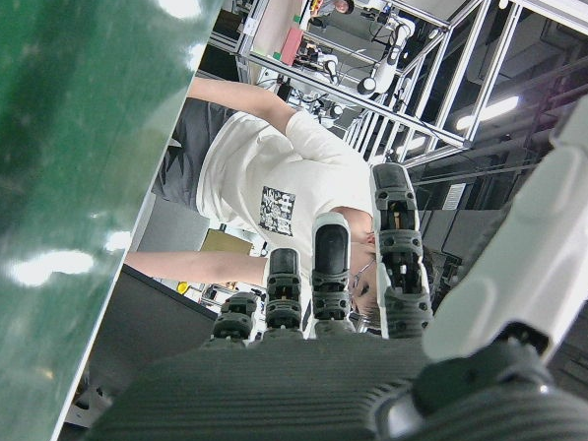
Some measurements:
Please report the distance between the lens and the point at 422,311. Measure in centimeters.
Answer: 18.1
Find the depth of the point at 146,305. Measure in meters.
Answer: 0.511
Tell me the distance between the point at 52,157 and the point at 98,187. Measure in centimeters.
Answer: 3.7
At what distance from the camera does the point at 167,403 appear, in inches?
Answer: 3.4
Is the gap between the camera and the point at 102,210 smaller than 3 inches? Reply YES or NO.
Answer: NO
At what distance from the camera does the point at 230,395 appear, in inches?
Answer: 3.5
